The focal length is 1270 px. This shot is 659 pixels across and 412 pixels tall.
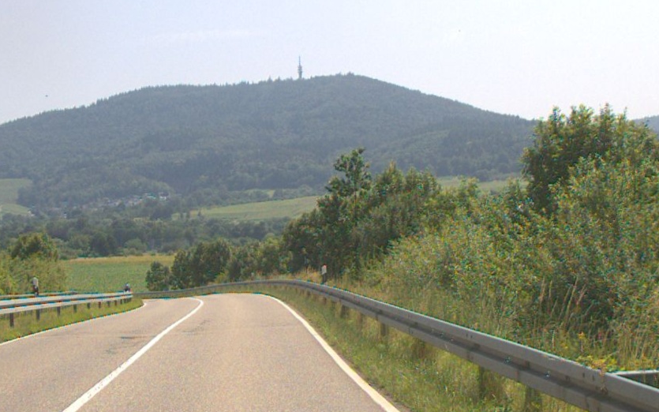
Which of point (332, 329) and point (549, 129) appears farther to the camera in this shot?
point (549, 129)

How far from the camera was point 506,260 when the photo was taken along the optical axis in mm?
23173

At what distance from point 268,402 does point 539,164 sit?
1719 centimetres

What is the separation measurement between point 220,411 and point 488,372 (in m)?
2.61

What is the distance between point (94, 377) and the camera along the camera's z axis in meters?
15.7

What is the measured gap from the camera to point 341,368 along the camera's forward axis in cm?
1672

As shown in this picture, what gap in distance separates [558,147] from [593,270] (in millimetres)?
11551

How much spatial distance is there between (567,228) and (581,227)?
0.50 meters

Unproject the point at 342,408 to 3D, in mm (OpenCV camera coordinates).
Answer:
(119, 1818, 11968)

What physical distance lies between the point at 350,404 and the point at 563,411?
261cm

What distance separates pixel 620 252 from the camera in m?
17.3

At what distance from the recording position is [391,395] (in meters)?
13.1

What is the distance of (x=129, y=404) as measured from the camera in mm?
12426

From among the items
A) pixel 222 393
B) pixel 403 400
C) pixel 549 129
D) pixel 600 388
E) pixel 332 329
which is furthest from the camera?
pixel 549 129

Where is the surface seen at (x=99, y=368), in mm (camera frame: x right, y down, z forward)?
(-3144, 2129, 17225)

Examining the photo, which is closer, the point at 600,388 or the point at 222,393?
the point at 600,388

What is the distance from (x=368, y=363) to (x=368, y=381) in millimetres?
1453

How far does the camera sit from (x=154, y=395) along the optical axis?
13367mm

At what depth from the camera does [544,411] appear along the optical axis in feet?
34.0

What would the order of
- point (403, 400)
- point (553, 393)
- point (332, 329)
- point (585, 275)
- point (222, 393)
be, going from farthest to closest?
point (332, 329), point (585, 275), point (222, 393), point (403, 400), point (553, 393)

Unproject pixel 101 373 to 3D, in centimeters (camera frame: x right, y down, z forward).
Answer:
(-297, 208, 1639)

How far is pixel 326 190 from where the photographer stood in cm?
6213
